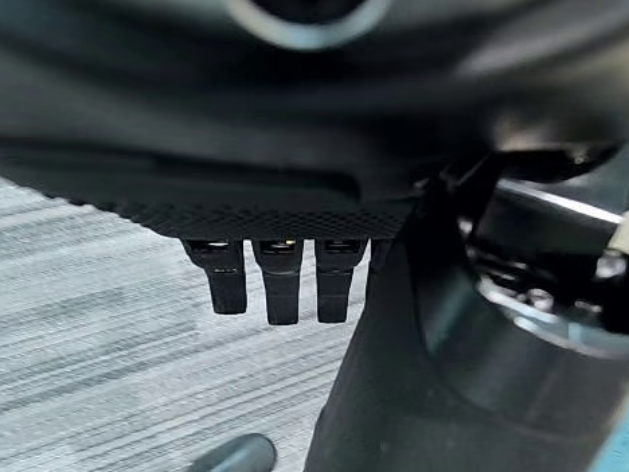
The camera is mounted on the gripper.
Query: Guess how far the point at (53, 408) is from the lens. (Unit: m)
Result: Somewhere near 0.514 metres.
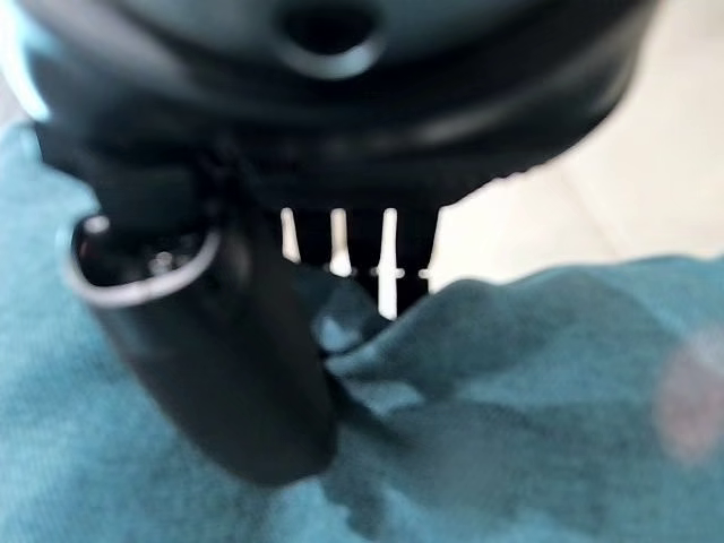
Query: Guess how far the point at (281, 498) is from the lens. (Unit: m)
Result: Somewhere near 0.114 metres.
